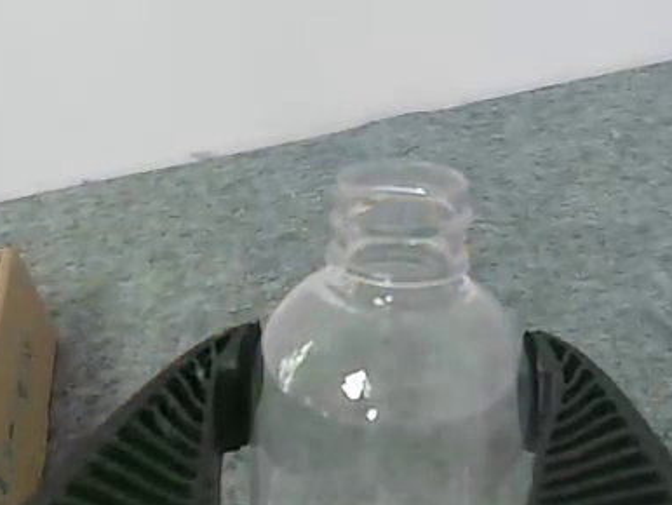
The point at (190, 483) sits 9.6 cm from the camera.
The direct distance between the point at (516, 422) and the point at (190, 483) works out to 5.0 cm.
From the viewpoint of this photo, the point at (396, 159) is 43.9 cm away.
